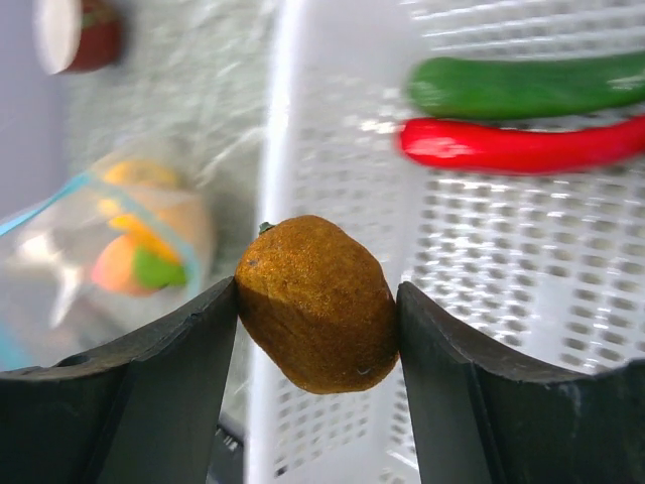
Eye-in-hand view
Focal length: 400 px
Can you estimate how wide the brown fruit seen at 318,308 actually is? Report lengths in cm. Tell me briefly.
Best guess: 6.2 centimeters.
Need depth of the brown fruit seen at 318,308 from the camera. Report lengths in cm. Tell me briefly.
Maybe 12.3 centimeters.
